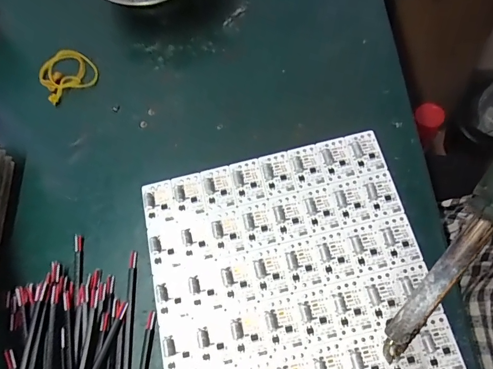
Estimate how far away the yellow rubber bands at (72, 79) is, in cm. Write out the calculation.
Edges: (41, 85), (90, 59)
Real size ~ 5.4 cm
Size in the image = sqrt((90 - 41)**2 + (85 - 59)**2) = 55 px
Focal length ~ 360 px
Distance from the camera = focal length * real size / size in the image = 360 * 5.4 / 55 = 35.3 cm
